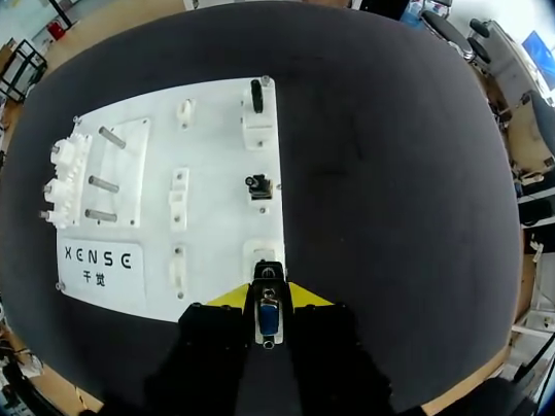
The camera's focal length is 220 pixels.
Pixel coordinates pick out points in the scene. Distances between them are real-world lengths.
| point-to-point distance the point at (141, 342)–the point at (417, 104) | 0.448 metres |
| farther one between the point at (417, 104) and the point at (244, 110) | The point at (417, 104) |
| the point at (417, 343) camera distance | 0.181 metres |
| the point at (417, 343) / the point at (303, 147) distance | 0.263 metres |
| lens-to-point at (303, 147) distance | 0.209 metres |
| the point at (417, 268) depth (from camera) | 0.195 metres |
| the point at (141, 342) depth estimate | 0.170 metres |
